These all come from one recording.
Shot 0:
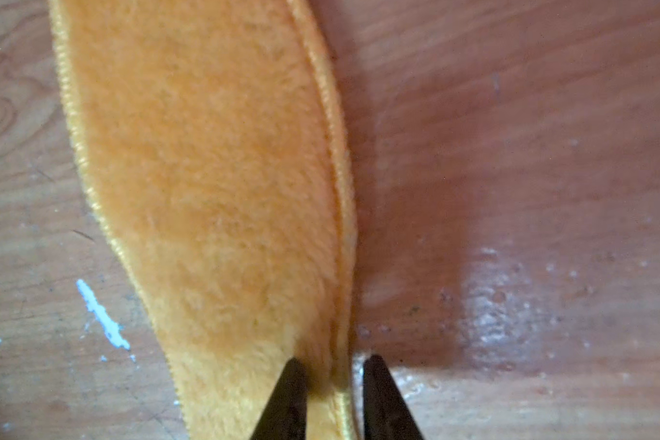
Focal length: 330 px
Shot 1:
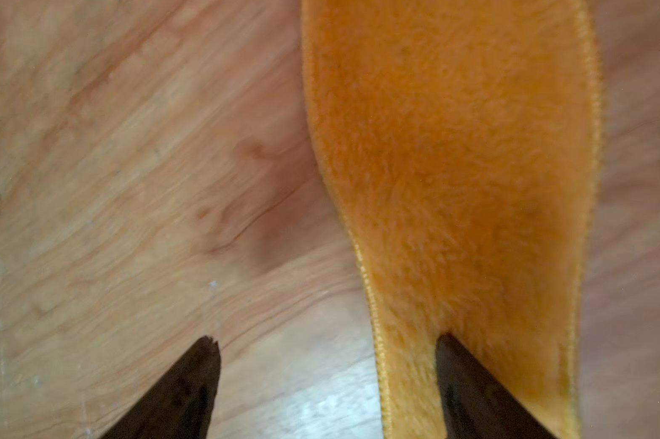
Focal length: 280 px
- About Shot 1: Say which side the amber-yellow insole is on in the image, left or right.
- Right
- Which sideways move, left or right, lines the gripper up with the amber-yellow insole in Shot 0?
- Left
